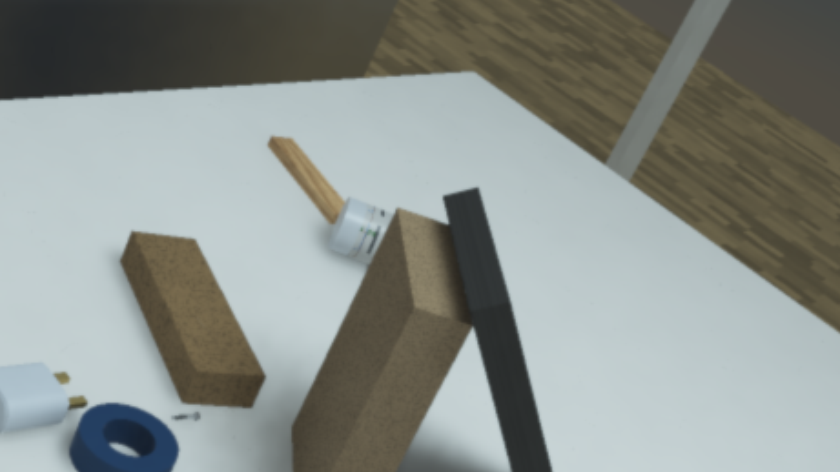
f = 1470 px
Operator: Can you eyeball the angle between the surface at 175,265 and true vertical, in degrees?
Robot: 90
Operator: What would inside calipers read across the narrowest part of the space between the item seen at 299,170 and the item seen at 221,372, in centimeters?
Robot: 18.8
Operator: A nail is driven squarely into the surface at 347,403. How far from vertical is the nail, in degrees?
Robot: 90
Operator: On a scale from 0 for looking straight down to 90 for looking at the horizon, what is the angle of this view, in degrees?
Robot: 65
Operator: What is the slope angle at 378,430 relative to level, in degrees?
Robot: 90
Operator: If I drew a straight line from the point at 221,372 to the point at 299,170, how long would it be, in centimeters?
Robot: 36.3
